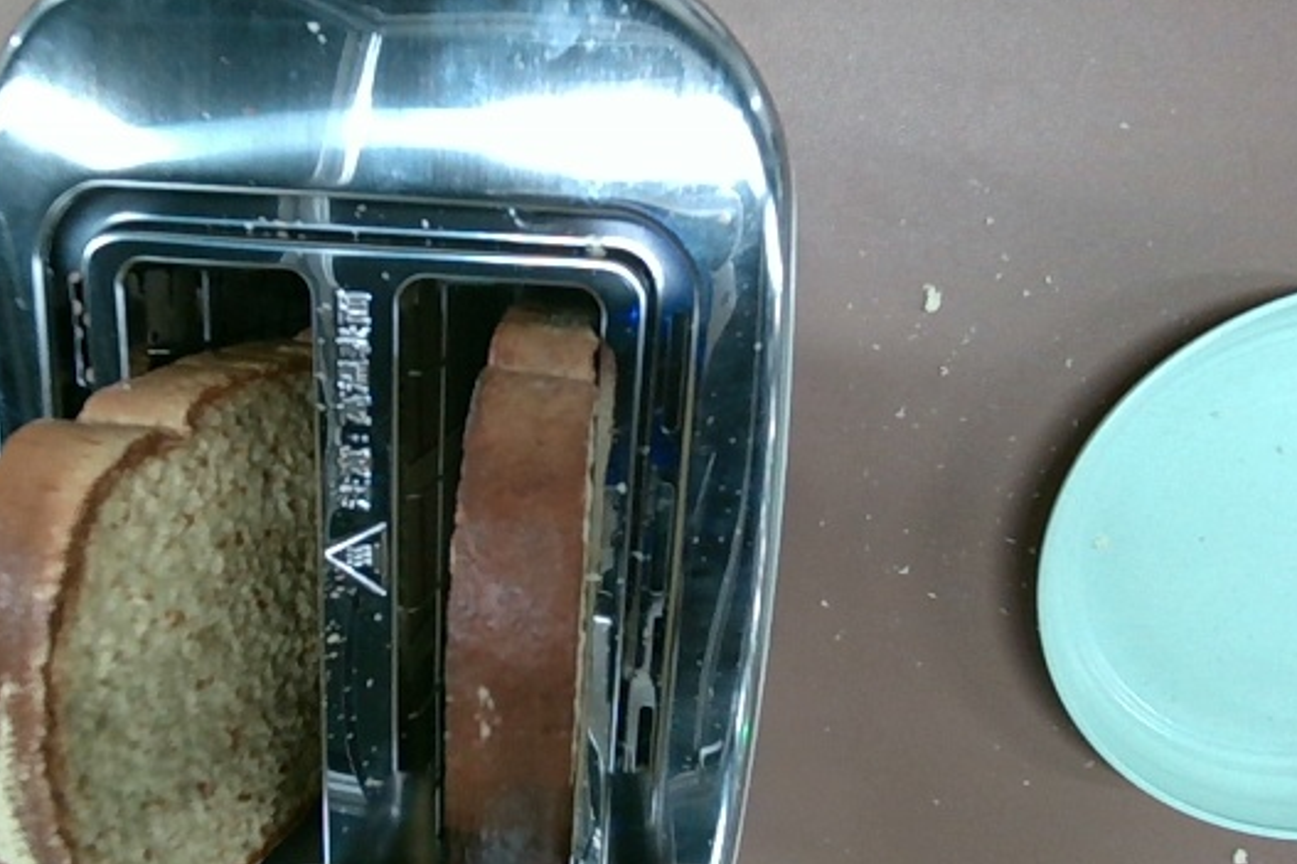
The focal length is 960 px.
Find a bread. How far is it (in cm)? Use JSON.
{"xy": [522, 572], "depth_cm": 13.3}
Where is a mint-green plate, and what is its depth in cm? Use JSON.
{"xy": [1194, 564], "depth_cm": 33.8}
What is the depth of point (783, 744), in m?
0.381
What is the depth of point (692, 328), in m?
0.162
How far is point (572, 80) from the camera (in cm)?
15.3
